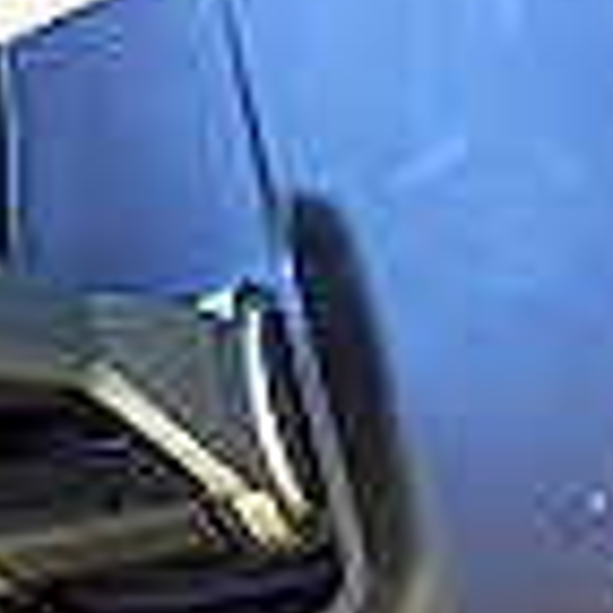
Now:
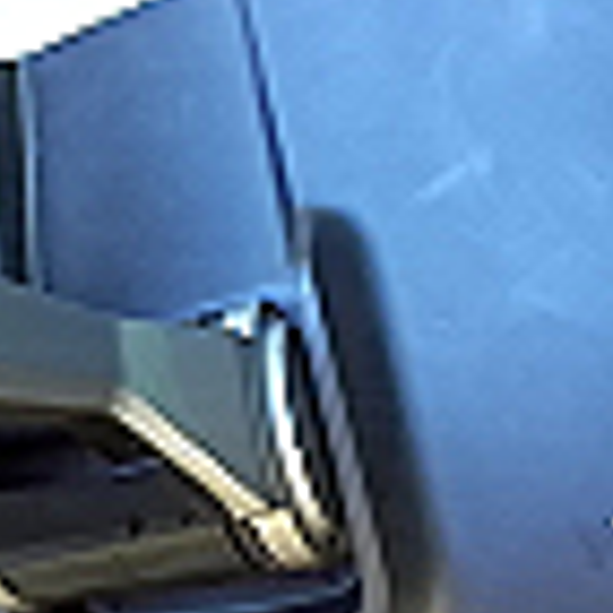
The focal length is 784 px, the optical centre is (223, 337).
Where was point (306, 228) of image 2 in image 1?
[287, 212]
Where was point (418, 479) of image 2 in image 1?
[397, 462]
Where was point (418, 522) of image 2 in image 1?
[396, 504]
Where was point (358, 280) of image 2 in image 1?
[337, 265]
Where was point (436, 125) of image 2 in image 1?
[415, 111]
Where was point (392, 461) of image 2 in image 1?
[371, 445]
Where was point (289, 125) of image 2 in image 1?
[271, 111]
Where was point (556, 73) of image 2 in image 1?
[534, 59]
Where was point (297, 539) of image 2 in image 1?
[280, 523]
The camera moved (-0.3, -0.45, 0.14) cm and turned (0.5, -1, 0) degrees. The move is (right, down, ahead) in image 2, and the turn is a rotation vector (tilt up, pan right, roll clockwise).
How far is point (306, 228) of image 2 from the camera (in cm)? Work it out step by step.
Same point in image 1: (287, 212)
Lens distortion: small
Corrected for the turn = (287, 212) rotated by (-0.5, 1, 0) degrees = (301, 219)
Parallax in y = 219 - 228 = -9 px, too small to triangulate
Depth by eye ≈ 41.0 cm
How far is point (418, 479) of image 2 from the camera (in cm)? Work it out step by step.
Same point in image 1: (397, 462)
Lens distortion: small
Corrected for the turn = (397, 462) rotated by (-0.5, 1, 0) degrees = (412, 470)
Parallax in y = 470 - 479 = -9 px, too small to triangulate
Depth by eye ≈ 37.3 cm
